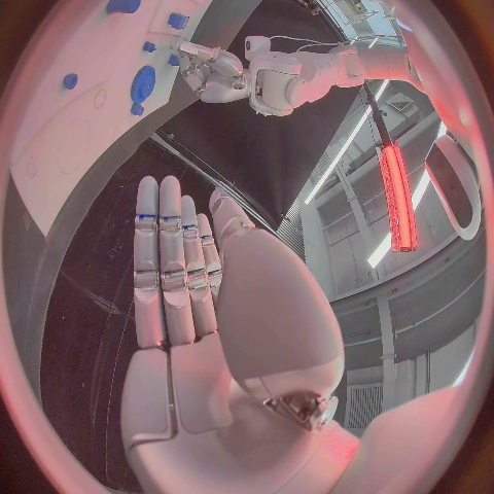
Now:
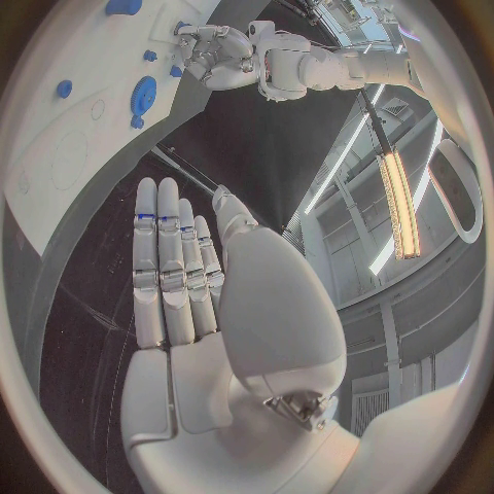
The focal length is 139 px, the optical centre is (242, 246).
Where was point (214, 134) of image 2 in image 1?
[214, 121]
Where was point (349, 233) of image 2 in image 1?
[349, 225]
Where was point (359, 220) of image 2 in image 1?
[359, 213]
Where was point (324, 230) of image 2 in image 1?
[324, 220]
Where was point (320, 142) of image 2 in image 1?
[321, 132]
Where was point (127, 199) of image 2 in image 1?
[127, 185]
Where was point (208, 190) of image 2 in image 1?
[207, 177]
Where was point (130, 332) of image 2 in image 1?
[130, 316]
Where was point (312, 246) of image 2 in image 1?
[311, 236]
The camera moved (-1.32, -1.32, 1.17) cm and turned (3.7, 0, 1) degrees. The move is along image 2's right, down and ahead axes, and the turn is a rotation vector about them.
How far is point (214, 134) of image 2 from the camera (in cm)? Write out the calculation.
In image 1: (214, 121)
Lens distortion: too large to triangulate
Estimated depth ≈ 94.2 cm
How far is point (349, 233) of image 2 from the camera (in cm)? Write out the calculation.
In image 1: (349, 225)
Lens distortion: too large to triangulate
Estimated depth ≈ 218.1 cm
